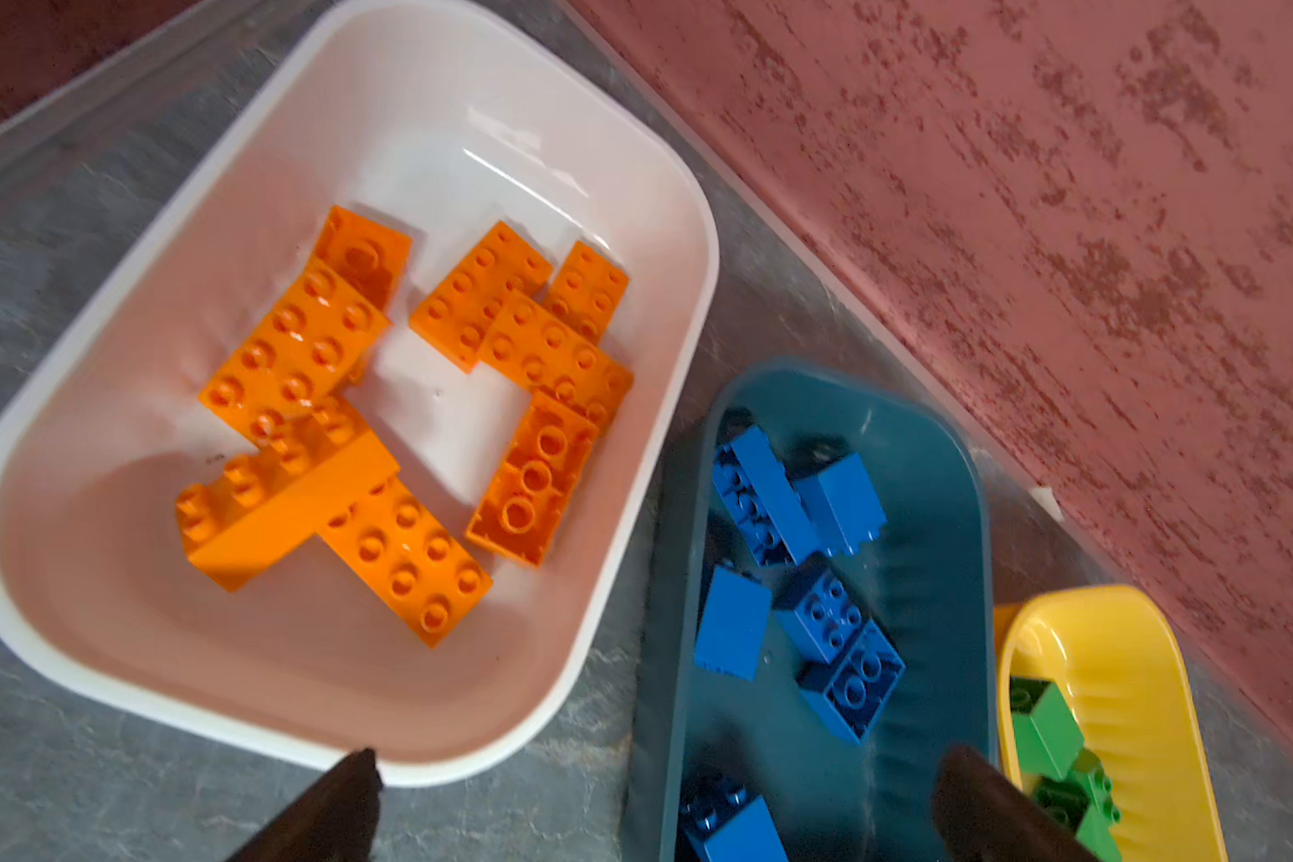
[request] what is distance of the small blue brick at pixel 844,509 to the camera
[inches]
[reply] 11.3 inches
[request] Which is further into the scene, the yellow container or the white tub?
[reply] the yellow container
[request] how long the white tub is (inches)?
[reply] 9.7 inches
